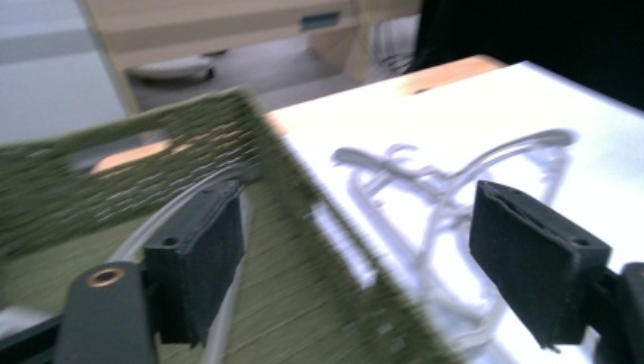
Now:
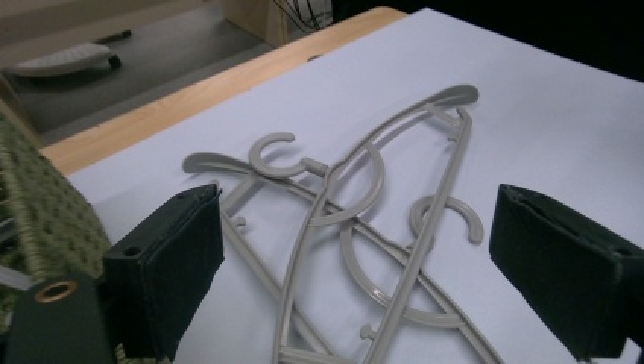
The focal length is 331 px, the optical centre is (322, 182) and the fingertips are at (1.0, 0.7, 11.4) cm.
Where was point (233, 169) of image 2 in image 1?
[368, 164]
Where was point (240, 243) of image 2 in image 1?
[380, 220]
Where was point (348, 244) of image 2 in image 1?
[465, 233]
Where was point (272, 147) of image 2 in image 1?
[400, 153]
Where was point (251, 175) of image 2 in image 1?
[386, 170]
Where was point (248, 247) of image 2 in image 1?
[387, 224]
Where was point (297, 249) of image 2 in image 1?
[429, 230]
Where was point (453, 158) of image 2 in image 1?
[553, 185]
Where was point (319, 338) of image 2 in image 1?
[449, 295]
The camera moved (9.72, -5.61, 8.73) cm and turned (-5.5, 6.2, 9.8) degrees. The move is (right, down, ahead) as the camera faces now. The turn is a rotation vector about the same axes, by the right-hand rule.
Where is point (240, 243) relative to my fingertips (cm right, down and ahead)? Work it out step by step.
In image 1: (380, 220)
Lens distortion: small
With the camera's turn undone = (380, 220) rotated by (5.5, -6.2, -9.8) degrees = (346, 181)
Shift in x = 346 - 240 = 106 px
Pixels from centre = 346 - 322 = 24 px
Depth = (focal length * move right - pixels from centre * move ahead) / shift = (331 * 9.72 - 24 * 8.73) / 106 = (3217.32 - 209.52) / 106 = 3007.8 / 106 = 28.4 cm
Right of the camera = (x - centre x) * depth / focal length = (240 - 322) * 28.4 / 331 = -7.0 cm
Down from the camera = (y - centre y) * depth / focal length = (243 - 182) * 28.4 / 331 = 5.2 cm
Offset = (right, down, depth) - fingertips = (-7.0, 5.2, 28.4) - (1.0, 0.7, 11.4) = (-8.0, 4.5, 17.0) cm
Between the fingers? no
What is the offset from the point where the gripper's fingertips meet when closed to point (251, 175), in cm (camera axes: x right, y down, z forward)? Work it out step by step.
In image 1: (386, 170)
Lens distortion: small
With the camera's turn undone = (386, 170) rotated by (5.5, -6.2, -9.8) degrees = (344, 131)
Shift in x = 344 - 251 = 93 px
Pixels from centre = 344 - 322 = 22 px
Depth = (focal length * move right - pixels from centre * move ahead) / shift = (331 * 9.72 - 22 * 8.73) / 93 = (3217.32 - 192.06) / 93 = 3025.26 / 93 = 32.5 cm
Right of the camera = (x - centre x) * depth / focal length = (251 - 322) * 32.5 / 331 = -7.0 cm
Down from the camera = (y - centre y) * depth / focal length = (175 - 182) * 32.5 / 331 = -0.7 cm
Offset = (right, down, depth) - fingertips = (-7.0, -0.7, 32.5) - (1.0, 0.7, 11.4) = (-8.0, -1.4, 21.1) cm
Between the fingers? no
